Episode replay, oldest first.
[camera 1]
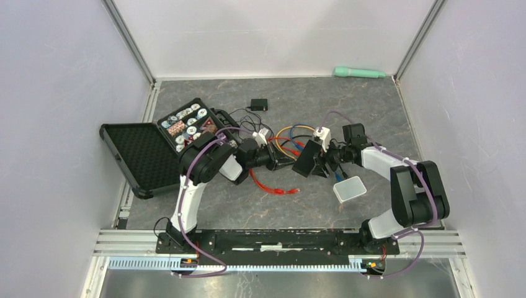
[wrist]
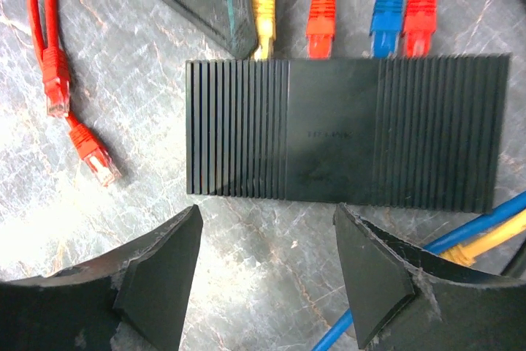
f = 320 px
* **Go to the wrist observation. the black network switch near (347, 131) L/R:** right
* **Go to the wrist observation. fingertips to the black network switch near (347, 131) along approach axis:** 23 mm
